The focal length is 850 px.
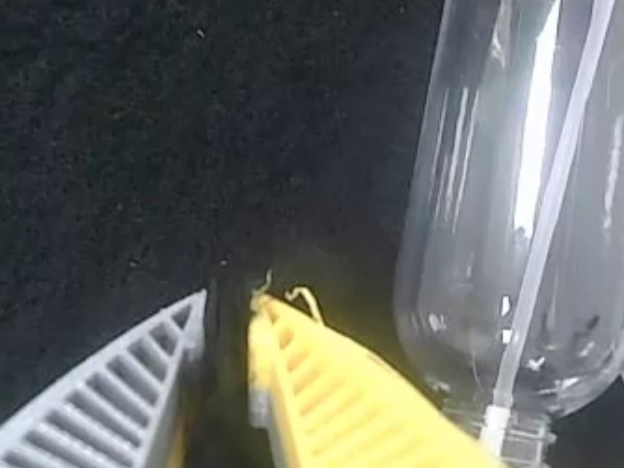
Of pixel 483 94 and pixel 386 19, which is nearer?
pixel 483 94

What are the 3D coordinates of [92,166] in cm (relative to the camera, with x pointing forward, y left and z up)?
(16.2, 4.2, 1.3)

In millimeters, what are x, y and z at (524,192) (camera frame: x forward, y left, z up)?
(144, -36, 7)

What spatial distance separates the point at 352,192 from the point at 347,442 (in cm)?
7.5

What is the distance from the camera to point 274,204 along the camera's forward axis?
168 millimetres

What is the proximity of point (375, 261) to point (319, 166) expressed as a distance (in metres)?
0.022

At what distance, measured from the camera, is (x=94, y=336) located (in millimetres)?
155

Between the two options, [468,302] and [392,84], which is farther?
[392,84]

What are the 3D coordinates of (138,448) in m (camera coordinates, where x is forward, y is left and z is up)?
(0.104, 0.021, -0.026)

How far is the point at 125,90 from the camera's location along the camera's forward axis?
0.167m

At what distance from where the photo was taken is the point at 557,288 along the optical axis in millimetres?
141

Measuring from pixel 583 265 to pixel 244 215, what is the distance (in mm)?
64

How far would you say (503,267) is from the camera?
0.141 m

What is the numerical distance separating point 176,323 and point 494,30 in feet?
0.257

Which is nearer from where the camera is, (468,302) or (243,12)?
(468,302)

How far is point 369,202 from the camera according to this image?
17.2 centimetres

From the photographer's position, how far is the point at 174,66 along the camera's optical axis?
17.0 cm

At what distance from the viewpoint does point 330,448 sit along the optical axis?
10.5 centimetres

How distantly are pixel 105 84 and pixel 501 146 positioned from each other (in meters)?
0.078

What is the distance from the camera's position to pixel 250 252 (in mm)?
164

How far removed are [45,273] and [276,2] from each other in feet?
0.242
